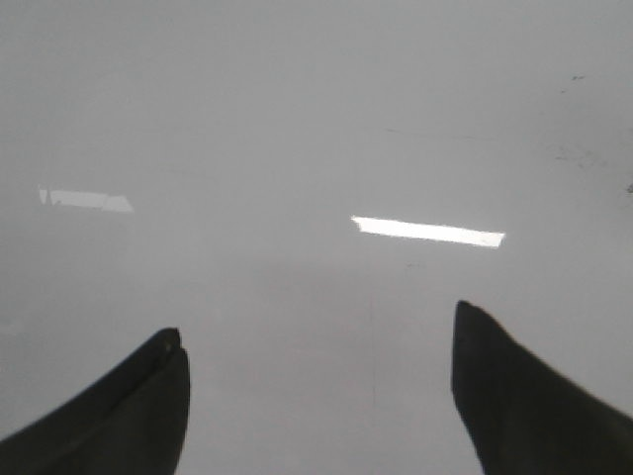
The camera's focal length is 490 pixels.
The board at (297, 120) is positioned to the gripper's left.
